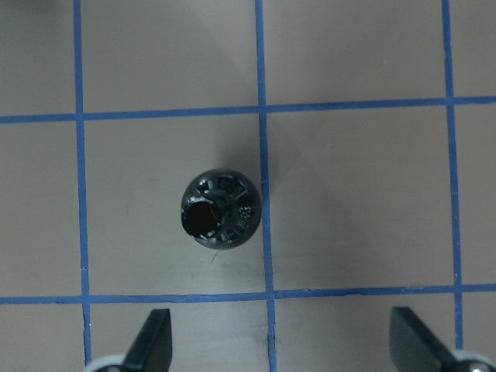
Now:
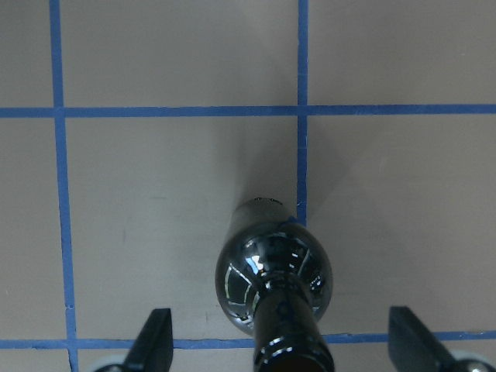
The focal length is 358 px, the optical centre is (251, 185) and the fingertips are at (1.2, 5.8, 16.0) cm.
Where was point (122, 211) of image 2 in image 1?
[126, 191]
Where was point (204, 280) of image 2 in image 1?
[189, 245]
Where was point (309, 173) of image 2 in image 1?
[270, 158]
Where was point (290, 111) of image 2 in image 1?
[253, 110]
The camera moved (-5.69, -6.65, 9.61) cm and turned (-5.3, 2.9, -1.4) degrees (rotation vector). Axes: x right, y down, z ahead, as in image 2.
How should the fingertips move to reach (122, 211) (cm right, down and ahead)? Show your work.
Same point in image 1: (126, 191)
Lens distortion: small
Without the rotation = (126, 191) rotated by (5.3, -2.9, 1.4) degrees = (105, 154)
Disparity in y = 154 − 211 = -57 px
Pixels from centre = 154 − 185 = -31 px
Depth = (focal length × move down − pixels from centre × move ahead) / disparity = (358 × (-6.65) − (-31) × 9.61) / (-57) = (-2380.7 − (-297.91)) / (-57) = -2082.79 / (-57) = 36.5 cm
Right of the camera = (x − centre x) × depth / focal length = (122 − 251) × 36.5 / 358 = -13.2 cm
Down from the camera = (y − centre y) × depth / focal length = (211 − 185) × 36.5 / 358 = 2.7 cm
From the fingertips = (right, down, depth) − fingertips = (-13.2, 2.7, 36.5) − (1.2, 5.8, 16.0) = (-14.4, -3.1, 20.5) cm
Between the fingers? no
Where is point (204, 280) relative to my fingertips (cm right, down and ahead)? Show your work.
Same point in image 1: (189, 245)
Lens distortion: small
Without the rotation = (189, 245) rotated by (5.3, -2.9, 1.4) degrees = (170, 210)
Disparity in y = 210 − 280 = -70 px
Pixels from centre = 210 − 185 = 25 px
Depth = (focal length × move down − pixels from centre × move ahead) / disparity = (358 × (-6.65) − 25 × 9.61) / (-70) = (-2380.7 − 240.25) / (-70) = -2620.95 / (-70) = 37.4 cm
Right of the camera = (x − centre x) × depth / focal length = (204 − 251) × 37.4 / 358 = -4.9 cm
Down from the camera = (y − centre y) × depth / focal length = (280 − 185) × 37.4 / 358 = 9.9 cm
From the fingertips = (right, down, depth) − fingertips = (-4.9, 9.9, 37.4) − (1.2, 5.8, 16.0) = (-6.1, 4.1, 21.4) cm
Between the fingers? no
